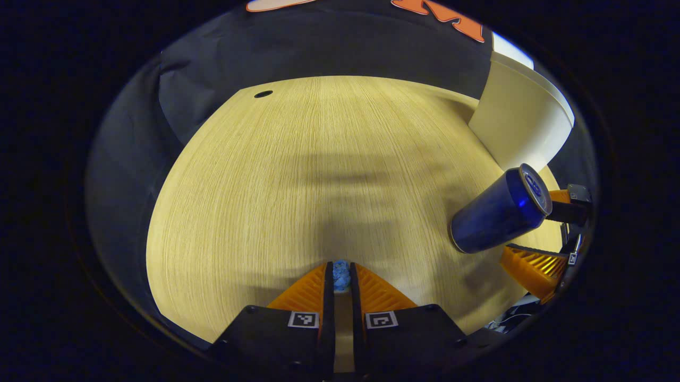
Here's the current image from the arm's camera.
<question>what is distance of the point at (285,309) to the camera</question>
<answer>0.070 metres</answer>
